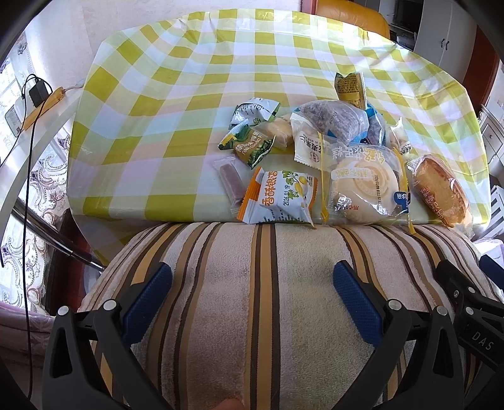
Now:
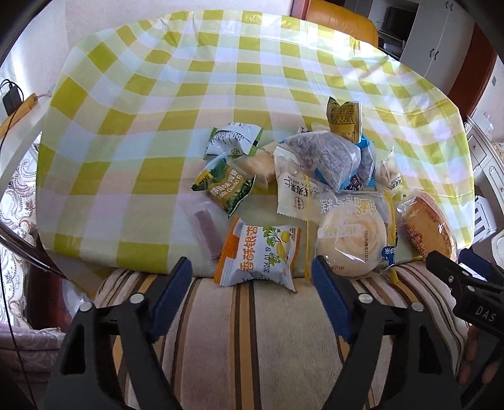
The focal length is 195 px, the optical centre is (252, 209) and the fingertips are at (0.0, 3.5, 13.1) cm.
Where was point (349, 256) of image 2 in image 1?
[362, 199]
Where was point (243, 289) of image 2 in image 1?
[265, 227]
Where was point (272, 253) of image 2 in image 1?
[291, 189]
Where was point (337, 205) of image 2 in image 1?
[347, 152]
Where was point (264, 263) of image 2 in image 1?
[284, 198]
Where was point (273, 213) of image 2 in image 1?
[291, 164]
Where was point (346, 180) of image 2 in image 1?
[356, 138]
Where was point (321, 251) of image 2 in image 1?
[335, 191]
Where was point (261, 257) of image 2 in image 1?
[281, 193]
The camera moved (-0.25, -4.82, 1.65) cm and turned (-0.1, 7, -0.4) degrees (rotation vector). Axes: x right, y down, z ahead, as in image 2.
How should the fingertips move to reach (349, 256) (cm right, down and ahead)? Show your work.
Same point in image 1: (362, 199)
Lens distortion: too large to triangulate
Estimated depth ≈ 14.1 cm
Right of the camera ≈ 7.8 cm
Down from the camera ≈ 3.8 cm
Offset = (right, down, depth) - fingertips = (7.8, 3.8, 14.1) - (0.0, 3.5, 13.1) = (7.8, 0.3, 1.0) cm
Between the fingers? no
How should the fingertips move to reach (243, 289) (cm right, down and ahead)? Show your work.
Same point in image 1: (265, 227)
Lens distortion: too large to triangulate
Estimated depth ≈ 14.1 cm
Right of the camera ≈ -0.7 cm
Down from the camera ≈ 6.1 cm
Offset = (right, down, depth) - fingertips = (-0.7, 6.1, 14.1) - (0.0, 3.5, 13.1) = (-0.7, 2.6, 1.0) cm
Between the fingers? no
